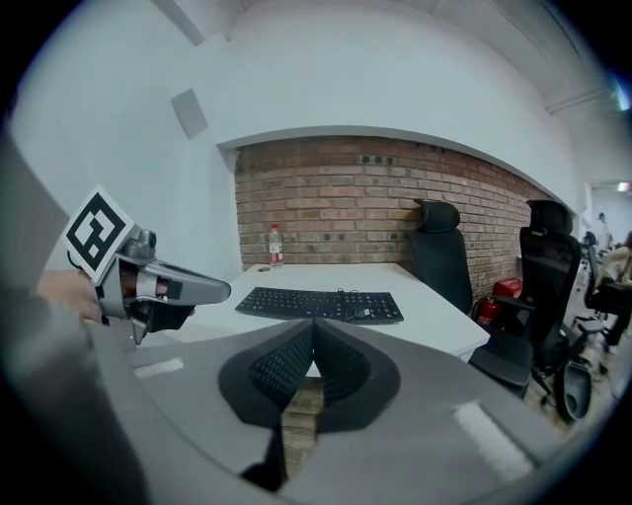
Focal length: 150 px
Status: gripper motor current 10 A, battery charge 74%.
**Question:** What distance is the surface at (x=262, y=147) from the camera at? In centimetres, please.
**Answer:** 71.1

**Question:** Straight-line distance, the surface at (x=295, y=246) to the surface at (x=442, y=153)? In centimetres, please.
**Answer:** 104.4

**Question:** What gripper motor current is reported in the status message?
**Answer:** 10 A

**Question:** Please determine how far apart the keyboard at (x=321, y=304) and the surface at (x=188, y=179) are. In centimetres, please.
**Answer:** 79.9

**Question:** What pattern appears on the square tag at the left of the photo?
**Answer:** The tag bears a blocky black-and-white pattern with a white border.

**Question:** Find the distance between the keyboard at (x=321, y=304) and the camera. In centimetres, please.
**Answer:** 39.1

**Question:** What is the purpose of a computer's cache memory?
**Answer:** Cache memory stores frequently used data so that the processor can access it more quickly.

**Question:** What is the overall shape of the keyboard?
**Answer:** A long, narrow rectangle.

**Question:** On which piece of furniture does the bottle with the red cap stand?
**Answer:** The bottle stands on the white table.

